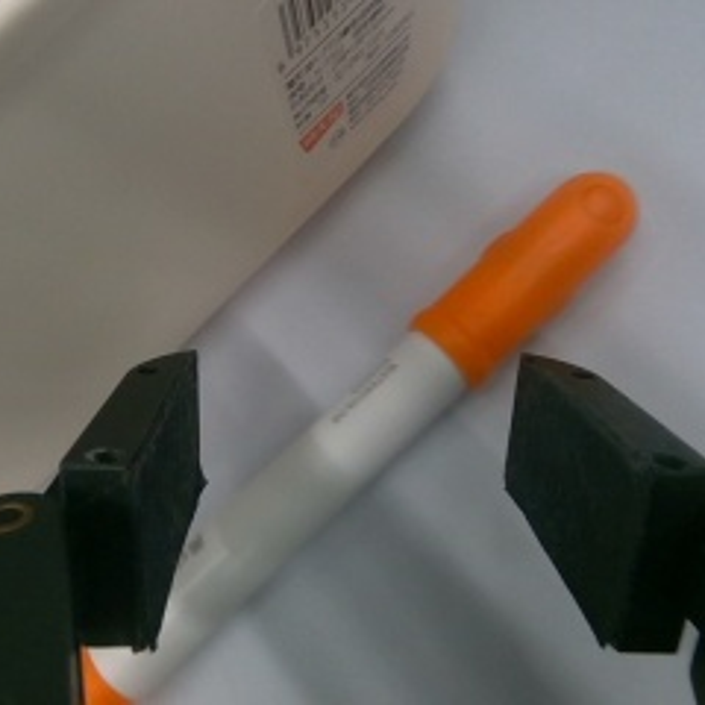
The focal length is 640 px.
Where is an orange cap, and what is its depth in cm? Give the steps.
Position in the image: (533, 268)
Edge pixels: (448, 351), (624, 182)
Size in pixels = sqrt((624 - 448)^2 + (351 - 182)^2) = 244 px
True size ≈ 4.7 cm
Distance = focal length * true size / size in pixels = 640 * 4.7 / 244 = 12.3 cm
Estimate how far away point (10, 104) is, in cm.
6.0
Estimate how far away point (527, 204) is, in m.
0.134
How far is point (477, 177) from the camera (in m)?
0.138
